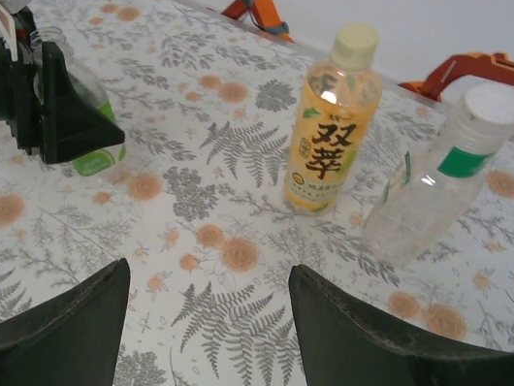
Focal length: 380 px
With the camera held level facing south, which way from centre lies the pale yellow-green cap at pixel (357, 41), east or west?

West.

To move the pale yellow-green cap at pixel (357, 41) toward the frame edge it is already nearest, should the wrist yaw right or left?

Left.

